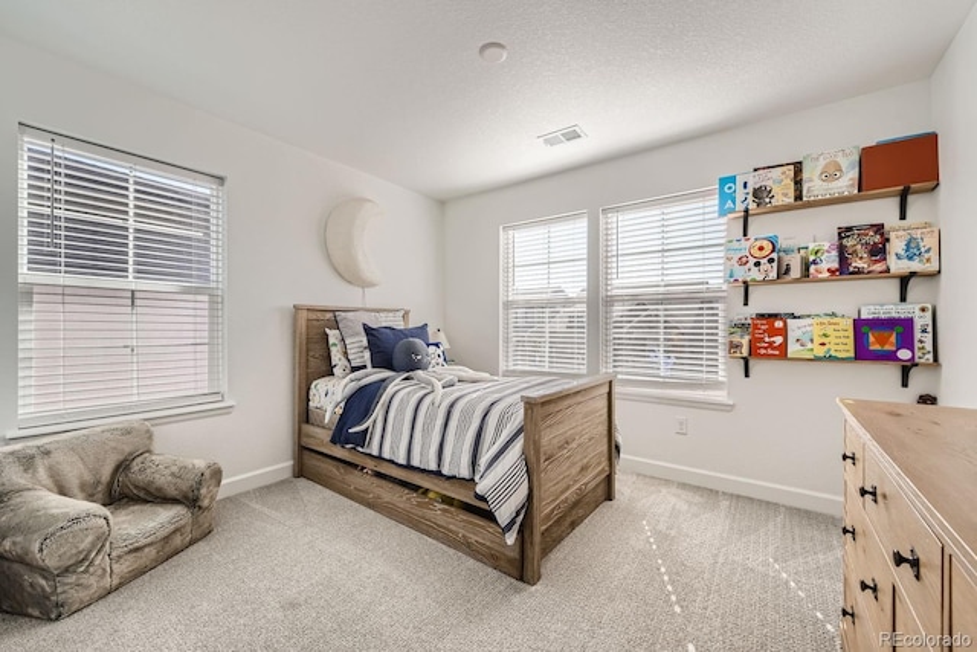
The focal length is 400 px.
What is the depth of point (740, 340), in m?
2.645
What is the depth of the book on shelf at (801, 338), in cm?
244.7
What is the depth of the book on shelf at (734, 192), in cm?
265.7
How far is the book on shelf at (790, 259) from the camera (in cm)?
249.8
